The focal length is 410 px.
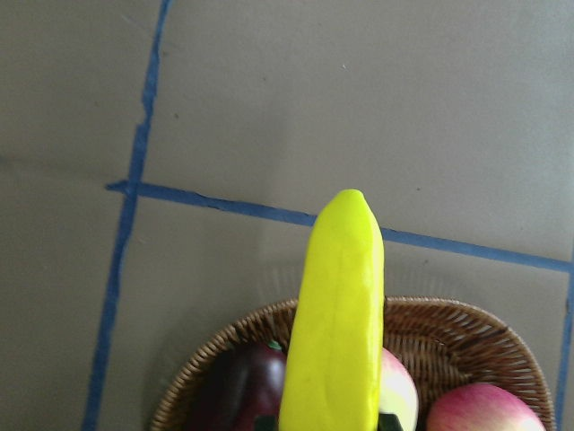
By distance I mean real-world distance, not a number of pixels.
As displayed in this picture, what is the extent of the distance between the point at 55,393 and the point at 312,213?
22.5 cm

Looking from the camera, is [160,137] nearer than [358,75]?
Yes

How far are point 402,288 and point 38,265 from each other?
0.28 meters

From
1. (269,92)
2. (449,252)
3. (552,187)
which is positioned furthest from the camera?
(552,187)

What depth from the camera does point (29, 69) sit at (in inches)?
11.26

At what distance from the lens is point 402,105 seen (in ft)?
1.16

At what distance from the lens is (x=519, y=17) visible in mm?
382

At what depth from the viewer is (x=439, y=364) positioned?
342 mm

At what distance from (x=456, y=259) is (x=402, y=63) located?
0.17 m

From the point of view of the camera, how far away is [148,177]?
0.996 ft

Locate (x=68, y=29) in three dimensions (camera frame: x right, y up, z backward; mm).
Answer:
(-155, 131, -292)

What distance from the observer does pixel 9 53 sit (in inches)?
11.15

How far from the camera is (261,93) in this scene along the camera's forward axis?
32.4cm

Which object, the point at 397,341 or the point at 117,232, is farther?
the point at 397,341

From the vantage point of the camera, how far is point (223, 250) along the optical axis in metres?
0.32

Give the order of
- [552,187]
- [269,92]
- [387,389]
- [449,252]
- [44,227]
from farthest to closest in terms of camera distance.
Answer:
[552,187]
[449,252]
[269,92]
[44,227]
[387,389]

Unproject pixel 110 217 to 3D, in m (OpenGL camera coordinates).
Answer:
(-0.127, -0.003, -0.298)

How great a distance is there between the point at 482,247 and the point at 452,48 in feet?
0.58

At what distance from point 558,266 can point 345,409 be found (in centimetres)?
34.4

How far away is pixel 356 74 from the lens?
34.3cm

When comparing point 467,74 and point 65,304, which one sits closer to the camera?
point 65,304

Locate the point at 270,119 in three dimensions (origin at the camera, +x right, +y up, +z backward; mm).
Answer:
(-14, 74, -325)

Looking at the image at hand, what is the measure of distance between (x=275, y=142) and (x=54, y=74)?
16.4 cm
